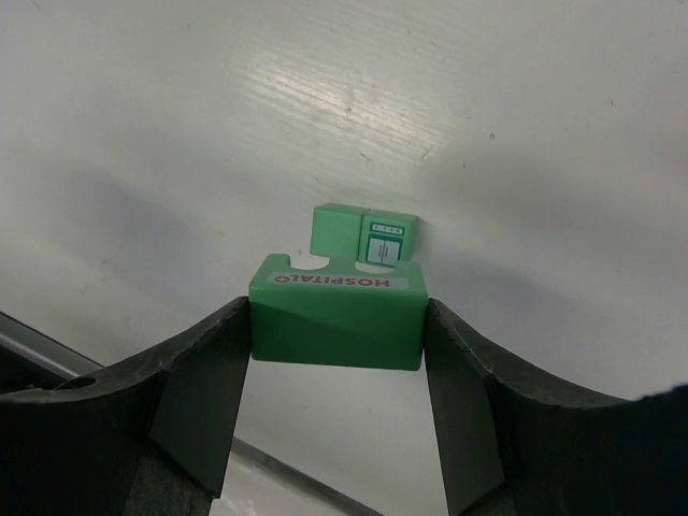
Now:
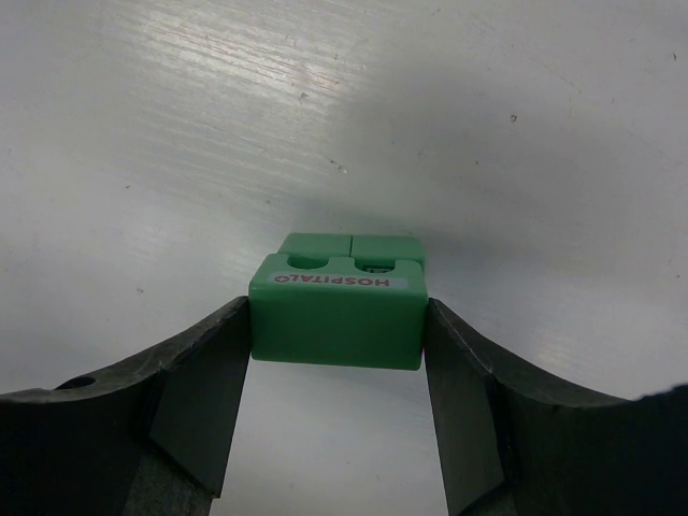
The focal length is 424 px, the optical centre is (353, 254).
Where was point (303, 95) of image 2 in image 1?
[349, 108]
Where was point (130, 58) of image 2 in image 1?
[243, 77]
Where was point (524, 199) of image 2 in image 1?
[497, 196]
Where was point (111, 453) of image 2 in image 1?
on the gripper
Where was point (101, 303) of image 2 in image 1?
[193, 239]
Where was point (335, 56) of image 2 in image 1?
[373, 85]
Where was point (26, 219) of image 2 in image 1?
[159, 175]
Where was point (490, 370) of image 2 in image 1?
on the gripper
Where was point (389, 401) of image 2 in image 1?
hidden
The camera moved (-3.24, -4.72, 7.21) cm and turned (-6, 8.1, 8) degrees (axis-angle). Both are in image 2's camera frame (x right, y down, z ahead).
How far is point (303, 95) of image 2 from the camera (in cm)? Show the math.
Match in image 1: (349, 108)
Lens distortion: small
Without the rotation = (349, 108) rotated by (6, -8.1, -8) degrees = (262, 60)
Shift in x = 262 - 303 = -41 px
Pixels from centre = 262 - 353 = -91 px
Depth = (focal length · move right - pixels from centre · move ahead) / shift = (424 · (-3.24) - (-91) · 7.21) / (-41) = (-1373.76 - (-656.11)) / (-41) = -717.65 / (-41) = 17.5 cm
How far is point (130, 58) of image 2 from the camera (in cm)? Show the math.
Match in image 1: (243, 77)
Lens distortion: small
Without the rotation = (243, 77) rotated by (6, -8.1, -8) degrees = (139, 34)
Shift in y = 34 - 58 = -24 px
Pixels from centre = 34 - 254 = -220 px
Depth = (focal length · move down - pixels from centre · move ahead) / shift = (424 · (-4.72) - (-220) · 7.21) / (-24) = (-2001.28 - (-1586.2)) / (-24) = -415.08 / (-24) = 17.3 cm
